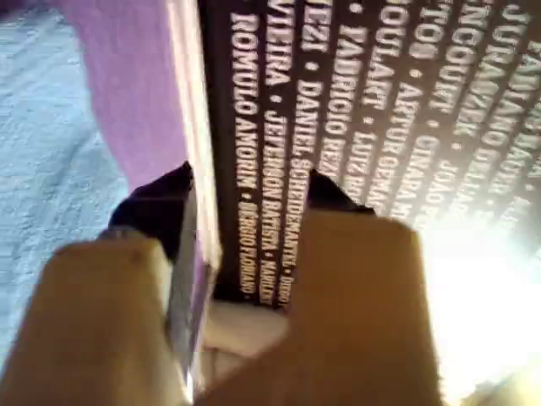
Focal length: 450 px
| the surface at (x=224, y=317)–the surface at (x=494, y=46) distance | 77.0 cm |
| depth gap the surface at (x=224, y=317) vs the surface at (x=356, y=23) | 53.0 cm |
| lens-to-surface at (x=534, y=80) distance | 52.3 cm |
